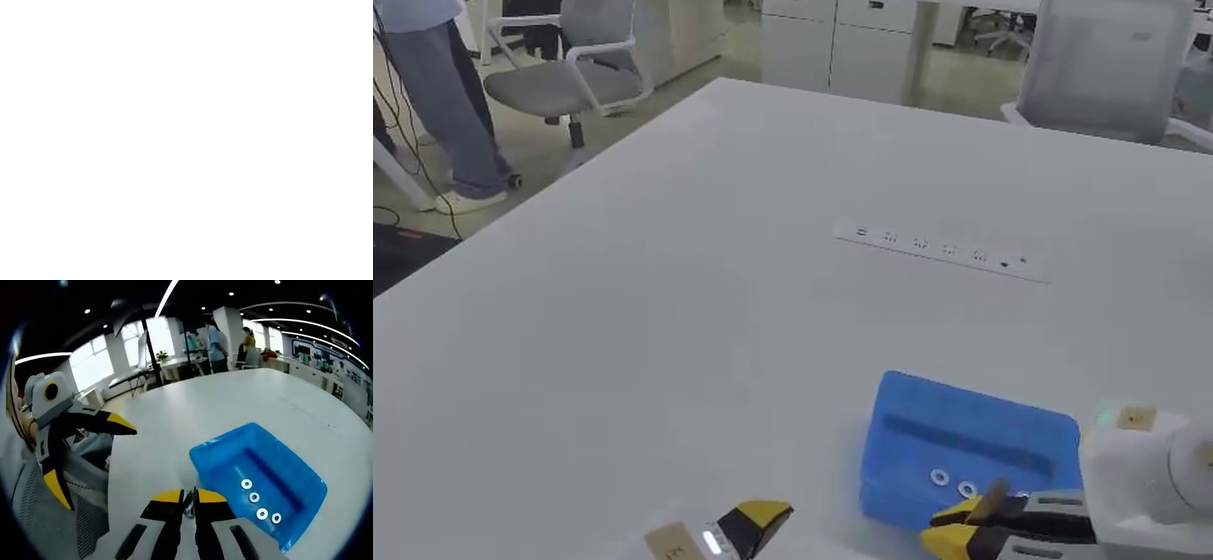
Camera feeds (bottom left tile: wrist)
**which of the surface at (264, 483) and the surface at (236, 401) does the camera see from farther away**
The surface at (236, 401)

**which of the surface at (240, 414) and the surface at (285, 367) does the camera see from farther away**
The surface at (285, 367)

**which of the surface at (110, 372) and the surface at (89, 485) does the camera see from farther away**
The surface at (110, 372)

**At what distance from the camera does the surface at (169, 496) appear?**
Roughly 8.3 cm

